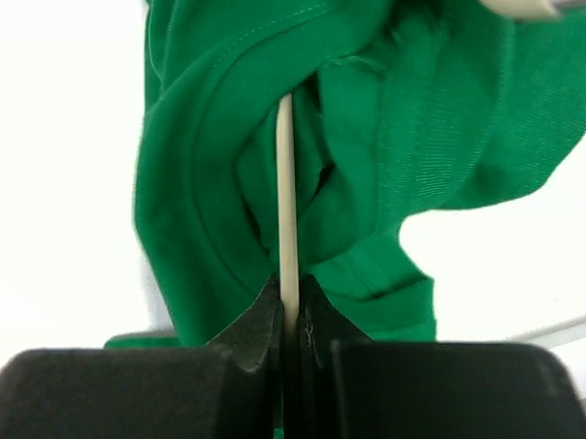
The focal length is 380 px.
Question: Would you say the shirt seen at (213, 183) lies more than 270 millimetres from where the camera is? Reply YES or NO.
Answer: NO

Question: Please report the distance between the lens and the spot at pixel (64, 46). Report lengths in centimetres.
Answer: ~19.8 centimetres

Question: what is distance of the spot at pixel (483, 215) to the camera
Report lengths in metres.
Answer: ~0.211 metres

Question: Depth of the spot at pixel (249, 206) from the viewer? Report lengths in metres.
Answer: ~0.149 metres

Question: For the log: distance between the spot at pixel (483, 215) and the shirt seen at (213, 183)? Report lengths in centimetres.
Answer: ~15.3 centimetres

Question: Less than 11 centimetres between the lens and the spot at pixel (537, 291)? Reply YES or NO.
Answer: NO

